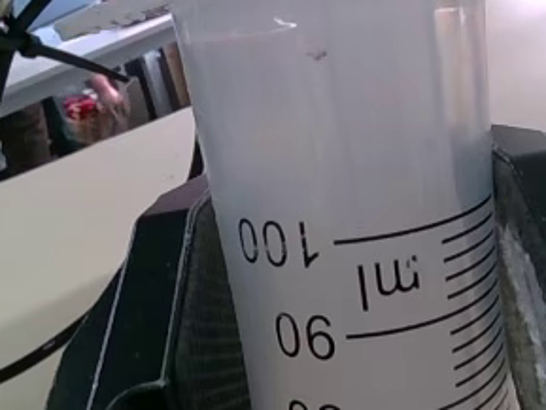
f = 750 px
- Based on this photo, what's the distance between pixel (x=482, y=341) and the syringe at (x=346, y=261)?
- approx. 19 millimetres
- Estimate how far pixel (x=254, y=84) lies from pixel (x=161, y=286) in the physical scene.
- approx. 21 millimetres
- Tell me the distance from the camera to the syringe at (x=346, y=261).
- approx. 75 millimetres
- Under 170 millimetres from the camera, pixel (x=254, y=84)? (yes/no)
- yes
- What is the distance between the camera and pixel (x=482, y=341)?
- approx. 81 millimetres
- Taking depth into account, what's the distance between pixel (x=348, y=21) and pixel (x=195, y=225)?
- approx. 26 millimetres
- Distance of pixel (x=161, y=286) from the lens?
- approx. 71 millimetres
- How far does pixel (x=348, y=21) lie from the point of view of this shot?
- approx. 70 millimetres
